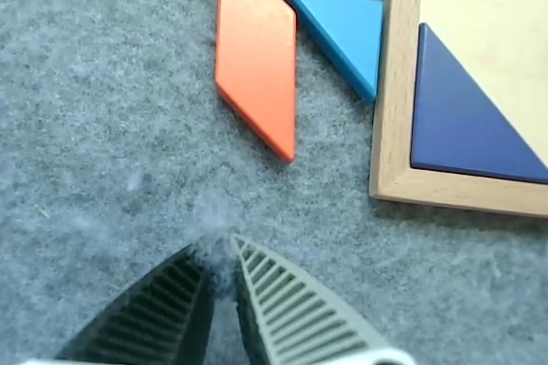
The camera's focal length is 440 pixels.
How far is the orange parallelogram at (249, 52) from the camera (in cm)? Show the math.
Actual size ~ 2.5 cm
Endpoints: (215, 52), (296, 52)
Size in pixels = 296 - 215 = 81 px
Depth = focal length * actual size / size in pixels = 440 * 2.5 / 81 = 13.6 cm
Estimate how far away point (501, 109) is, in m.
0.144
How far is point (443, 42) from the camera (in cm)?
14.0
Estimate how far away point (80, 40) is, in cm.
14.4
